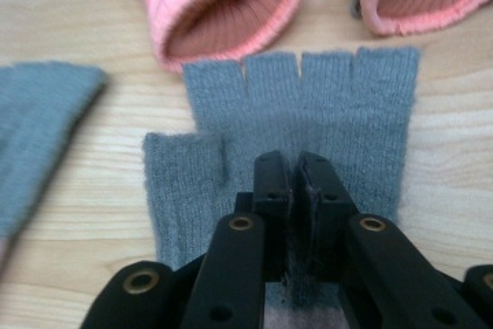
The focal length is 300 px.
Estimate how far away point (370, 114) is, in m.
0.124
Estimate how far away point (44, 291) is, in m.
0.135
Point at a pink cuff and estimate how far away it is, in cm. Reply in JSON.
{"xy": [203, 29], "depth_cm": 15.5}
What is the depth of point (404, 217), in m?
0.125
